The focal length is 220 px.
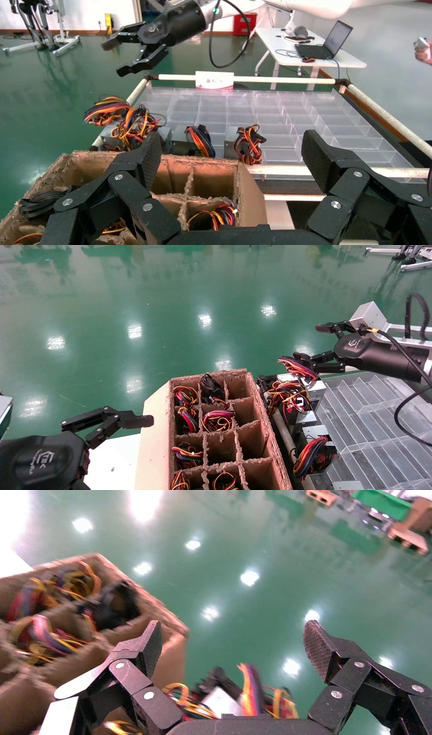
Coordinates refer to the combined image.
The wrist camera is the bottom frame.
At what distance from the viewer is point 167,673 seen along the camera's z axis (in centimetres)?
36.7

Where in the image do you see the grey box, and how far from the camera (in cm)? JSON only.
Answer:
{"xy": [222, 702], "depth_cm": 33.9}

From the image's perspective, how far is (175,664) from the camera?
0.37m

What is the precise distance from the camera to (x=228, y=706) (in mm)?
337
